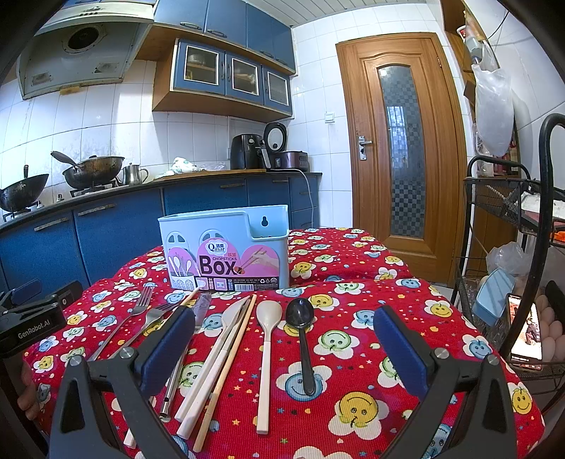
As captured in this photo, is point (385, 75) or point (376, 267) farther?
point (385, 75)

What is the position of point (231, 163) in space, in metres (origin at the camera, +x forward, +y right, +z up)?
(1.415, -0.361, 0.573)

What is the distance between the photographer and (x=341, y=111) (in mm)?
1396

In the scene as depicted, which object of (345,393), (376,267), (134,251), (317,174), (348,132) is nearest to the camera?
(345,393)

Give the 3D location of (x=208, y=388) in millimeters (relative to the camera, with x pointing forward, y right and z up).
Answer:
(124, -53, -102)

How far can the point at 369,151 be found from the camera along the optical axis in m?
1.36

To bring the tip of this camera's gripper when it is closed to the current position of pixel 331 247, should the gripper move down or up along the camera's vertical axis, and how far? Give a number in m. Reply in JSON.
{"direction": "up", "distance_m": 0.032}

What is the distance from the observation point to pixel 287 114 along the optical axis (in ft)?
5.18

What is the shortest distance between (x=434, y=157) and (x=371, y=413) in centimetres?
154.1

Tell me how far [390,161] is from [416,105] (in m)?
0.48

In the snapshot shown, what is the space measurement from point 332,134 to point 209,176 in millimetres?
1077

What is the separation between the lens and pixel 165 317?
0.727 ft

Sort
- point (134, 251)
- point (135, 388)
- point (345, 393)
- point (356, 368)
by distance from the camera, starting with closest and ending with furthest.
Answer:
point (135, 388) < point (345, 393) < point (356, 368) < point (134, 251)

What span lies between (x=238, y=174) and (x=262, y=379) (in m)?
1.04

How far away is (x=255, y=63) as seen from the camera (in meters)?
1.20

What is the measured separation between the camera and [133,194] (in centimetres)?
65.5

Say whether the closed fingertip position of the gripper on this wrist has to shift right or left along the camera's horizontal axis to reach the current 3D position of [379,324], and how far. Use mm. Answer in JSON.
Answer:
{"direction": "right", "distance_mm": 47}

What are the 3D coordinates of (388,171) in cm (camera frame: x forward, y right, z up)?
(132.2, 73.1, 51.8)

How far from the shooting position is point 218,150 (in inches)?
57.91

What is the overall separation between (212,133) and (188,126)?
0.693 feet

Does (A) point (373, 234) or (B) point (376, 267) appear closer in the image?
(B) point (376, 267)

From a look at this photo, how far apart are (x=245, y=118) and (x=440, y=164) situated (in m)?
1.55

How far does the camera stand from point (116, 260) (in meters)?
0.63

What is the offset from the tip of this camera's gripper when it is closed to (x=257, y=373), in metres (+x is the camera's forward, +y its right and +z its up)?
(0.017, -0.021, -0.062)

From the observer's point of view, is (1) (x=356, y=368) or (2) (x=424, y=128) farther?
(2) (x=424, y=128)

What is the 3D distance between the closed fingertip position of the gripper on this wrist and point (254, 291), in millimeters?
169

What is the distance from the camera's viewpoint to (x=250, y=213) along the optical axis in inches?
12.85
